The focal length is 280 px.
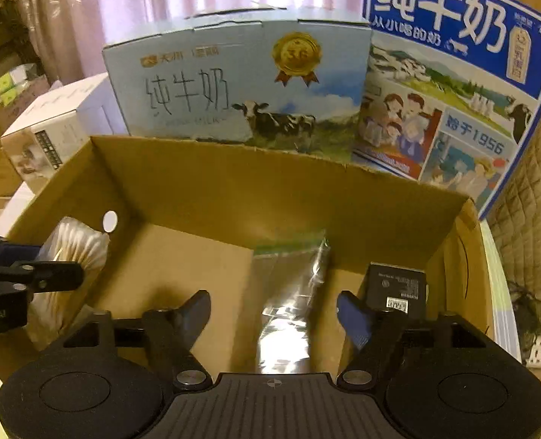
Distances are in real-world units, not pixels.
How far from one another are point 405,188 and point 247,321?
169mm

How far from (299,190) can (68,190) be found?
20.6cm

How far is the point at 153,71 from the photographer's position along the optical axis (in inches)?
9.50

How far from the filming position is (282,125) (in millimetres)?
297

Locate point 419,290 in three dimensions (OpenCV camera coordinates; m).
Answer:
(0.100, 0.047, 0.167)

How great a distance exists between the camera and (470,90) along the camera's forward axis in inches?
8.53

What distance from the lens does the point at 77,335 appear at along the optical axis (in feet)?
0.22

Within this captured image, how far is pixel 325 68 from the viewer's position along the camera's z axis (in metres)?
0.24

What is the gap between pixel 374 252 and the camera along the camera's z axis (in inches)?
8.99

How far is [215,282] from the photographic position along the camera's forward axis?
0.870ft

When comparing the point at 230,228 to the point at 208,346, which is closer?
the point at 208,346

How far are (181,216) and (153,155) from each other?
0.08m

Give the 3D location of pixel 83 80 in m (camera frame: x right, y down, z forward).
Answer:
(-0.298, -0.223, 0.338)

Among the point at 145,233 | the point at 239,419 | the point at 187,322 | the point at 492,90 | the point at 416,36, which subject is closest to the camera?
the point at 239,419

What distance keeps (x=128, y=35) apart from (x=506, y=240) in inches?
26.58

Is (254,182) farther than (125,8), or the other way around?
(125,8)

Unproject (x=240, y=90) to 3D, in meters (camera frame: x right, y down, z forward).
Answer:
(-0.030, -0.131, 0.263)

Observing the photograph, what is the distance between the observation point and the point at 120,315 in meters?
0.24

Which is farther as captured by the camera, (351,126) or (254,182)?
(351,126)

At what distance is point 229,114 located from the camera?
0.29 m

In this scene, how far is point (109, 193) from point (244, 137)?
0.534ft

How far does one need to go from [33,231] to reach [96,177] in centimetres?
8.7

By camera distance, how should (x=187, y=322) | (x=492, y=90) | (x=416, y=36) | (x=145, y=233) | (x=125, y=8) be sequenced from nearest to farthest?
(x=187, y=322), (x=492, y=90), (x=416, y=36), (x=145, y=233), (x=125, y=8)
